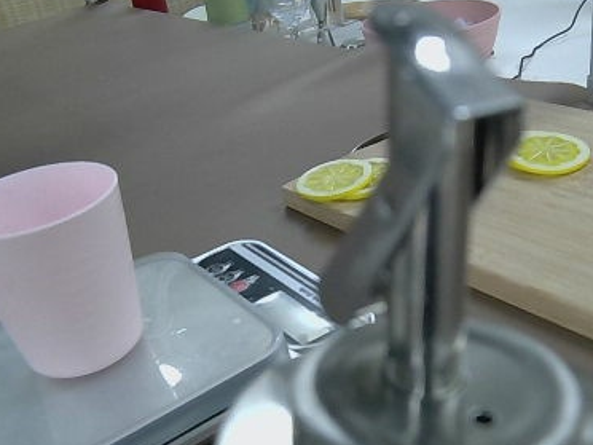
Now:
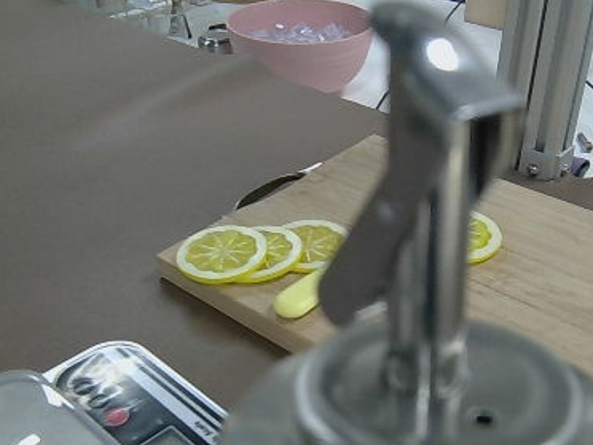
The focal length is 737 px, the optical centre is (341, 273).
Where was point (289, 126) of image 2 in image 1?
hidden
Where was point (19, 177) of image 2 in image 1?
[180, 148]
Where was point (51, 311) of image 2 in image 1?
[198, 233]
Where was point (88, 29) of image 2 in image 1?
[242, 42]
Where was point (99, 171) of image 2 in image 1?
[243, 139]
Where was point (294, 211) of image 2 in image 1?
hidden
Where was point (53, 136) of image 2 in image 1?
[208, 118]
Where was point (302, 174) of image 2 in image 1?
hidden
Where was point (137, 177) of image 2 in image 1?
[274, 141]
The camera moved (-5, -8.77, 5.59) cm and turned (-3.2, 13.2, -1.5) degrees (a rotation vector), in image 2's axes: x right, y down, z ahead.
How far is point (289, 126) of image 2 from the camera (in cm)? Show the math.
Same point in image 1: hidden, so can't triangulate
Depth by eye ≈ 67.6 cm
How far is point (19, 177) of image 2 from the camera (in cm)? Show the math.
Same point in image 1: (180, 148)
Lens distortion: small
Corrected for the turn = (180, 148) rotated by (3.2, -13.2, 1.5) degrees = (-10, 86)
Parallax in y = 86 − 177 = -91 px
Pixels from centre = 86 − 273 = -187 px
Depth = (focal length × move down − pixels from centre × move ahead) ÷ parallax = (737 × (-8.77) − (-187) × 5.59) ÷ (-91) = (-6463.49 − (-1045.33)) ÷ (-91) = -5418.16 ÷ (-91) = 59.5 cm
